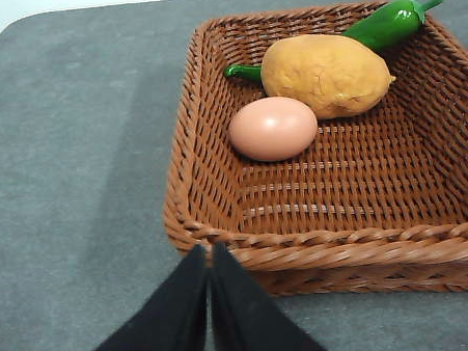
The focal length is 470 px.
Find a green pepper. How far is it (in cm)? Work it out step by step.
Position in the image: (398, 19)
Endpoints: (385, 5), (405, 37)
Size in pixels = √((405 − 385)² + (37 − 5)²) = 38 px
Real size ≈ 3.0 cm
Distance = focal length × real size / size in pixels = 470 × 3.0 / 38 = 37.1 cm
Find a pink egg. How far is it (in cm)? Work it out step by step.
Position in the image: (274, 128)
Endpoints: (229, 134), (316, 123)
Size in pixels = √((316 − 229)² + (134 − 123)²) = 88 px
Real size ≈ 5.9 cm
Distance = focal length × real size / size in pixels = 470 × 5.9 / 88 = 31.5 cm
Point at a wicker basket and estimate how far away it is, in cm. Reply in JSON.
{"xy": [407, 195], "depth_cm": 29.1}
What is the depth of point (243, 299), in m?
0.09
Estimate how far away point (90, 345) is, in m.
0.24
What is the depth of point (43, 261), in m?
0.29
